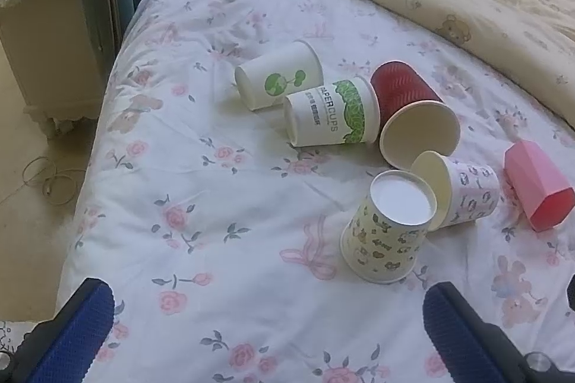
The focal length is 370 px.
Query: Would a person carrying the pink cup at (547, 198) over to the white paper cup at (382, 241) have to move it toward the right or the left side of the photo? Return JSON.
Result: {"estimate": "left"}
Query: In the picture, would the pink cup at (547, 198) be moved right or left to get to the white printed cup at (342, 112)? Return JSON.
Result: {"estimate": "left"}
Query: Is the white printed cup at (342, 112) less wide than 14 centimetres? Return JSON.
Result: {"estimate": true}
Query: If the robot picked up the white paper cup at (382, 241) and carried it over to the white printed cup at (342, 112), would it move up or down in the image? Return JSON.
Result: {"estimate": "up"}
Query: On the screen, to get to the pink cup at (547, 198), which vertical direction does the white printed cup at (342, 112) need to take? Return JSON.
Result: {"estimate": "down"}
